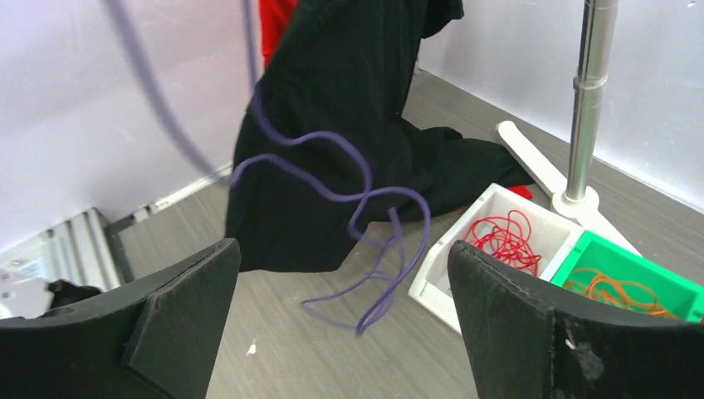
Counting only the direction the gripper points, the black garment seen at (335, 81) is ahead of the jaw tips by 9 inches.
